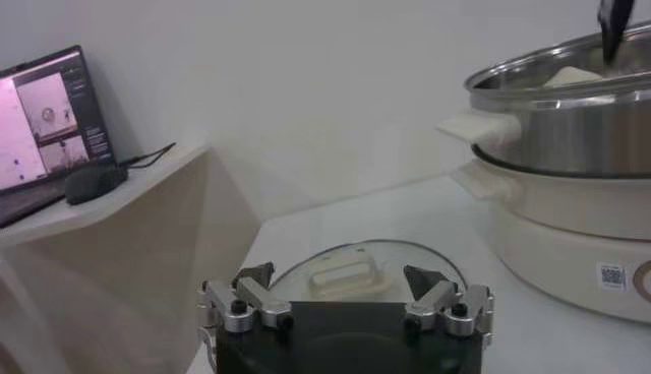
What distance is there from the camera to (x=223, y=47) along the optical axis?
0.654 metres

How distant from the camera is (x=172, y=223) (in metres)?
0.802

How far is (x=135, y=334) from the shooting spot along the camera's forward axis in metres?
0.942

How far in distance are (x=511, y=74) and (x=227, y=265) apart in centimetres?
71.9

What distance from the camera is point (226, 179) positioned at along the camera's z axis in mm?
752

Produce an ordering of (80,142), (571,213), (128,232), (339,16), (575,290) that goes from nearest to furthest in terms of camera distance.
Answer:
(571,213), (575,290), (339,16), (80,142), (128,232)

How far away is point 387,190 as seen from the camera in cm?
71.1

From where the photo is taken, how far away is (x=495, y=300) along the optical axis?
36.6cm

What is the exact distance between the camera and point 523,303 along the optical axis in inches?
13.81

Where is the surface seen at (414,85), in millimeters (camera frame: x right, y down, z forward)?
(168, -197, 642)

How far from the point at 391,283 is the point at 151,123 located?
618mm

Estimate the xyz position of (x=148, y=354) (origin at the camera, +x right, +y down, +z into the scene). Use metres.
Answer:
(-0.523, 0.484, 0.968)

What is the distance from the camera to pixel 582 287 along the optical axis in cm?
30.2

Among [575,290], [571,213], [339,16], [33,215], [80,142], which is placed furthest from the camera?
[80,142]

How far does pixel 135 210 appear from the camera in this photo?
2.616ft

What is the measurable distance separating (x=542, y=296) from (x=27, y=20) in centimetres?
100.5

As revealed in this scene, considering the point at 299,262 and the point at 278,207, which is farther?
the point at 278,207

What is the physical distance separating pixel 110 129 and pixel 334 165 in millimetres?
505

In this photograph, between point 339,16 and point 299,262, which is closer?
point 299,262

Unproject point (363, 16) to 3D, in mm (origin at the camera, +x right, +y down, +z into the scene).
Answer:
(67, -314, 609)

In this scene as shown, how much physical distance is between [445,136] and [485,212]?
0.206 m

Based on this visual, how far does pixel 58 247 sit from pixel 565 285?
1072 mm

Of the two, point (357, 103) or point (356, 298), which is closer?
point (356, 298)
